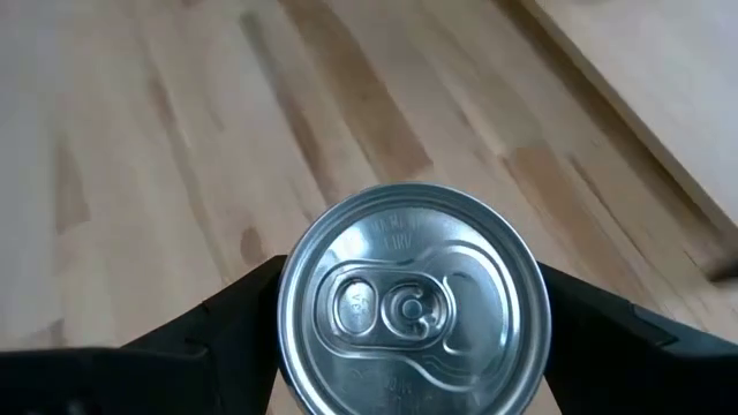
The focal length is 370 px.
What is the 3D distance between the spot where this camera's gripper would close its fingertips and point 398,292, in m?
0.03

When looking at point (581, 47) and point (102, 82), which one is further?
point (102, 82)

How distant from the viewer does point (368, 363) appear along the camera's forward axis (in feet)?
0.24

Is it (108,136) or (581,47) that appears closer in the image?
(581,47)

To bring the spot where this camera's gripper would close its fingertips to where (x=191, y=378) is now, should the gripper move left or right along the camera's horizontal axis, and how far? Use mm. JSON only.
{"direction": "left", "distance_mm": 38}

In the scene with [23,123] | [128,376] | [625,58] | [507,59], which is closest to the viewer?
[128,376]

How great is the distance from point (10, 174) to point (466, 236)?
0.44 m

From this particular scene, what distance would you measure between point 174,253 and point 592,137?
33.5cm

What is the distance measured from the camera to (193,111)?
334 mm

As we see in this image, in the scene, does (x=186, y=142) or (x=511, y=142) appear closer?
(x=511, y=142)

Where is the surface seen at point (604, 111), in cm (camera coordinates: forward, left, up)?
(28.8, -17.7, 7.5)

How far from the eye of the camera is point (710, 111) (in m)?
0.23

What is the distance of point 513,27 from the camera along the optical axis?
0.32 m

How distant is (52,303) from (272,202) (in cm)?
19.1

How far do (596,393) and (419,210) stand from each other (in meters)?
0.05

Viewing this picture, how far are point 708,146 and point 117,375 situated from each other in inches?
11.76

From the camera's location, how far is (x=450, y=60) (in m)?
0.32

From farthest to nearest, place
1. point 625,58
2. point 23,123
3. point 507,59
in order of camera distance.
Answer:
point 23,123
point 507,59
point 625,58

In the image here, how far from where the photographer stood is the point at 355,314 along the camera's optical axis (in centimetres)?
7.6

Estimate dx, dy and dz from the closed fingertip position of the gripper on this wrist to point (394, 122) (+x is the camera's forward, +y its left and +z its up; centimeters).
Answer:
(19.7, -0.5, 8.8)

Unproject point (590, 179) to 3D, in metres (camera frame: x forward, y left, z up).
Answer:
(0.273, -0.158, 0.021)

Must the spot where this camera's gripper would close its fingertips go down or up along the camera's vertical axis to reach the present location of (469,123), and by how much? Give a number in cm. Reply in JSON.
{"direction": "up", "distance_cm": 8.5}

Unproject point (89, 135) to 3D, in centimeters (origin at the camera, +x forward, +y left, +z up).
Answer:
(34.0, 26.3, 6.6)

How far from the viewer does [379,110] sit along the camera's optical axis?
0.31 m

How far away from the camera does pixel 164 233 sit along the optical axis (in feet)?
0.98

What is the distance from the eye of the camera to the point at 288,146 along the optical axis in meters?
0.31

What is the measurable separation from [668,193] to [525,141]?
104 millimetres
